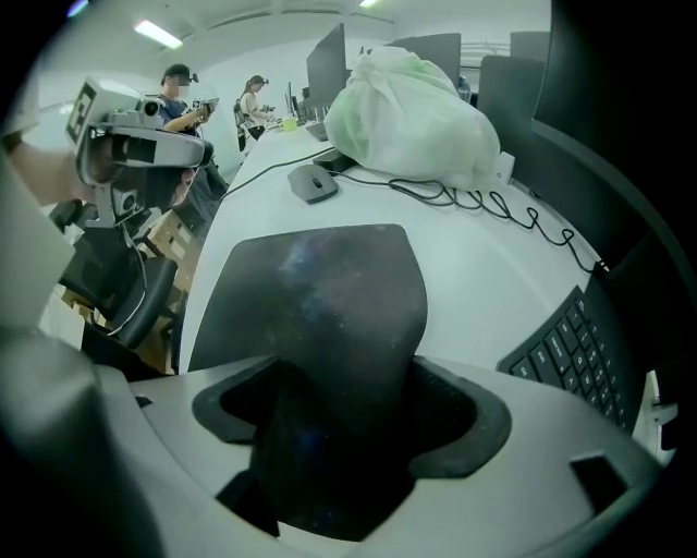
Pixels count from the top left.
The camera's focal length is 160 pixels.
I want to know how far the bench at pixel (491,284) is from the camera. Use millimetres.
That's 124 millimetres.
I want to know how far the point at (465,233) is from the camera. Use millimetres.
That's 163 millimetres.
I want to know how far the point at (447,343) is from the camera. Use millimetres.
That's 105 millimetres.
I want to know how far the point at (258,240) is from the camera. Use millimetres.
That's 191 millimetres.
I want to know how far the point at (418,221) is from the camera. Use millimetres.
That's 181 millimetres.
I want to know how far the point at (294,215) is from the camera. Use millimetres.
That's 217 millimetres.
